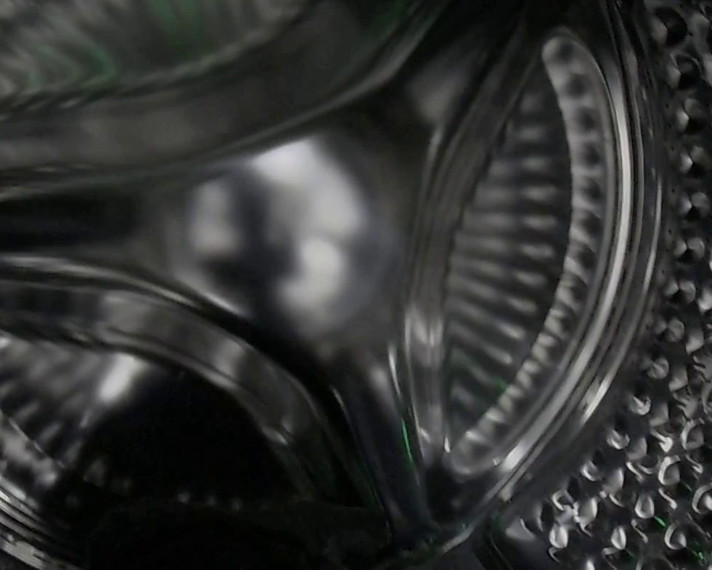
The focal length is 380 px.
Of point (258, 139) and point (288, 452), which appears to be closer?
point (258, 139)

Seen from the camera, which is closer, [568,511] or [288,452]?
[288,452]

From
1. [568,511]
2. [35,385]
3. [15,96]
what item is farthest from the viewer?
[568,511]

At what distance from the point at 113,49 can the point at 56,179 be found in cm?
5.6

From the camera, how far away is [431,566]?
0.215m

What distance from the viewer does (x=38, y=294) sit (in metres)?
0.126

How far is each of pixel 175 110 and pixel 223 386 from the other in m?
0.116

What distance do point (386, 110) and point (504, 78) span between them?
70 mm

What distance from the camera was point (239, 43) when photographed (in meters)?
0.128

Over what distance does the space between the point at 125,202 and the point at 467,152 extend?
13.8 centimetres

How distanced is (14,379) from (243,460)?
0.414 feet

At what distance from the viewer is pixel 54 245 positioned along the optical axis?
122 mm

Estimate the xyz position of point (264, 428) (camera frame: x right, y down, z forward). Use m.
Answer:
(-0.043, 0.069, 0.169)

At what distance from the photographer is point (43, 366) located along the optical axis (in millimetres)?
138

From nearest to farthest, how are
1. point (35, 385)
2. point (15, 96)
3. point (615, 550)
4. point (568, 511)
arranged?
1. point (15, 96)
2. point (35, 385)
3. point (615, 550)
4. point (568, 511)

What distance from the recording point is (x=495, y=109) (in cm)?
16.8

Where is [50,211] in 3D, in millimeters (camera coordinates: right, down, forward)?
(-116, -34, 119)

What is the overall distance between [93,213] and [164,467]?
13.3 cm

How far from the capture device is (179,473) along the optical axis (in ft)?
0.553

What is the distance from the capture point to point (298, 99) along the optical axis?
0.132m

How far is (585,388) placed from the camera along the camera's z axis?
0.258 metres

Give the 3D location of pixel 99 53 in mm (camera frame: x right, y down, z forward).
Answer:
(-94, -96, 119)
